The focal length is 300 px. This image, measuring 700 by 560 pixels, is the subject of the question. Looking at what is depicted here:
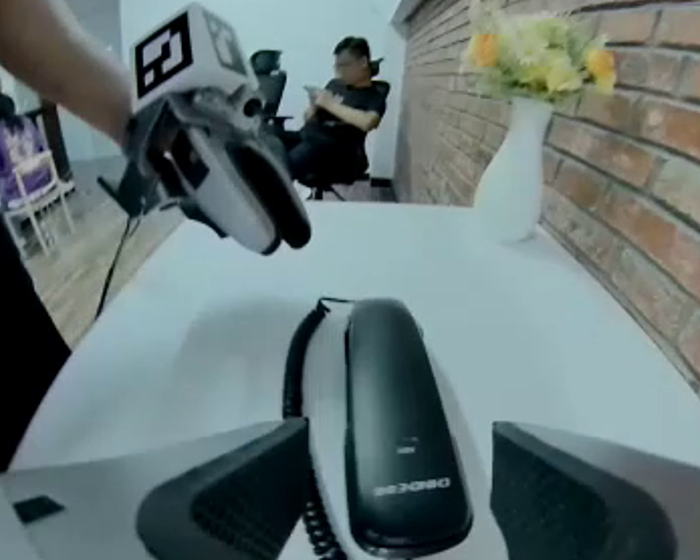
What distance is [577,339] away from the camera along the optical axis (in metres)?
0.249

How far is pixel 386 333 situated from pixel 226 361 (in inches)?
5.43

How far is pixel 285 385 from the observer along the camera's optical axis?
0.713ft

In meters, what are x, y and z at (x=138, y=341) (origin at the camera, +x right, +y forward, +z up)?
(-0.198, 0.261, -0.057)

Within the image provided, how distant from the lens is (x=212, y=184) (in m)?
0.178

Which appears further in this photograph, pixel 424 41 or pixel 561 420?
pixel 424 41

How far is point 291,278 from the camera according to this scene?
0.337m

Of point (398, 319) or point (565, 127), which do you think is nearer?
point (398, 319)

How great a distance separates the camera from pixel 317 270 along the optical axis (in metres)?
0.348

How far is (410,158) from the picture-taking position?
177.1 centimetres

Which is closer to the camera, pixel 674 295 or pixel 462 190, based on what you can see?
pixel 674 295

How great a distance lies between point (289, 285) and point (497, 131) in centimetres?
61.4

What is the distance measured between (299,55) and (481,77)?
8.225ft

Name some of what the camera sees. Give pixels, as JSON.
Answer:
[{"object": "black coiled cord", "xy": [325, 550]}]

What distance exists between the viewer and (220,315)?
29.1cm

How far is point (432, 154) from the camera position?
1.234 m

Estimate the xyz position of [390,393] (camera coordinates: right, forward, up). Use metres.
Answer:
(0.021, 0.162, -0.063)

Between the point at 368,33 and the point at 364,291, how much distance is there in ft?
8.581
